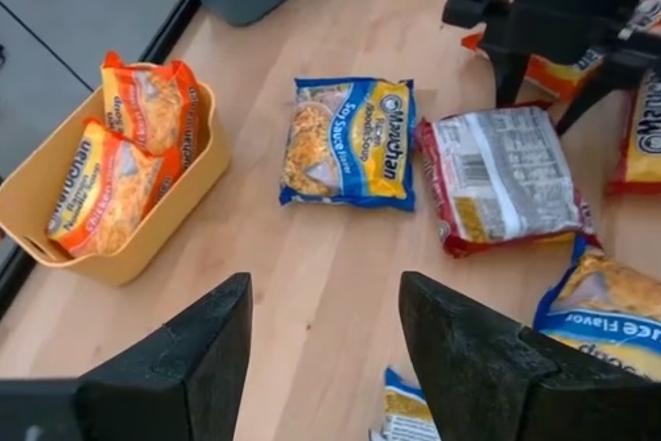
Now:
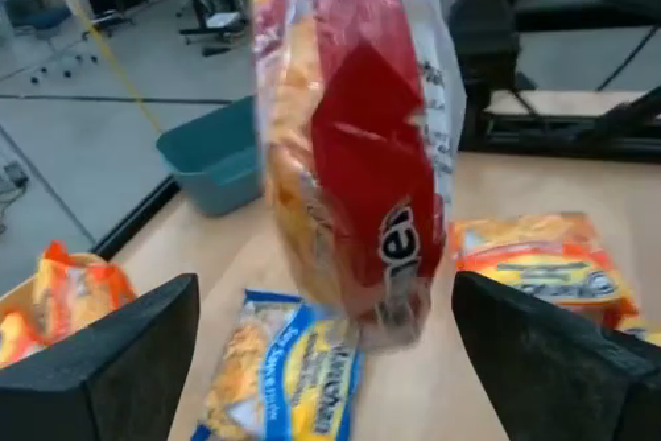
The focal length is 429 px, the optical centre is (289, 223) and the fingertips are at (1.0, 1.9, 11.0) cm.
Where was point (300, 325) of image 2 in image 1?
[356, 100]
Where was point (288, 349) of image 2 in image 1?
[349, 120]
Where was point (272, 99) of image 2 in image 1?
out of view
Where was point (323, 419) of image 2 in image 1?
[390, 168]
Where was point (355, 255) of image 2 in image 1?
out of view
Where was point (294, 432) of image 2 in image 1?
[368, 180]
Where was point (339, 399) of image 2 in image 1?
[401, 152]
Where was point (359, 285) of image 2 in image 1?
out of view
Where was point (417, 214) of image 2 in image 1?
out of view
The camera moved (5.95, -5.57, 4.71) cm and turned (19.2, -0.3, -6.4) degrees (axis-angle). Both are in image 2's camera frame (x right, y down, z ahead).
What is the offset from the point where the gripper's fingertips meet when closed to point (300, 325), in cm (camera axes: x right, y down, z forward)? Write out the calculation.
Same point in image 1: (356, 100)
Lens distortion: small
Without the rotation = (356, 100) rotated by (-19.2, 0.3, 6.4) degrees = (361, 255)
Shift in y = 255 - 325 = -70 px
Pixels from centre = 255 - 223 = 32 px
Depth = (focal length * move down - pixels from centre * move ahead) / shift = (429 * (-5.57) - 32 * 4.71) / (-70) = (-2389.53 - 150.72) / (-70) = -2540.25 / (-70) = 36.3 cm
Right of the camera = (x - centre x) * depth / focal length = (300 - 289) * 36.3 / 429 = 0.9 cm
Down from the camera = (y - centre y) * depth / focal length = (325 - 223) * 36.3 / 429 = 8.6 cm
From the fingertips = (right, down, depth) - fingertips = (0.9, 8.6, 36.3) - (1.0, 1.9, 11.0) = (-0.1, 6.7, 25.3) cm
Is that point where the fingertips would close? no
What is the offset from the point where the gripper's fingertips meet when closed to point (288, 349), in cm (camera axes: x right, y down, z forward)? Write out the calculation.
Same point in image 1: (349, 120)
Lens distortion: small
Without the rotation = (349, 120) rotated by (-19.2, 0.3, 6.4) degrees = (353, 273)
Shift in y = 273 - 349 = -76 px
Pixels from centre = 273 - 223 = 50 px
Depth = (focal length * move down - pixels from centre * move ahead) / shift = (429 * (-5.57) - 50 * 4.71) / (-76) = (-2389.53 - 235.5) / (-76) = -2625.03 / (-76) = 34.5 cm
Right of the camera = (x - centre x) * depth / focal length = (288 - 289) * 34.5 / 429 = -0.1 cm
Down from the camera = (y - centre y) * depth / focal length = (349 - 223) * 34.5 / 429 = 10.1 cm
From the fingertips = (right, down, depth) - fingertips = (-0.1, 10.1, 34.5) - (1.0, 1.9, 11.0) = (-1.1, 8.2, 23.5) cm
Is that point where the fingertips would close? no
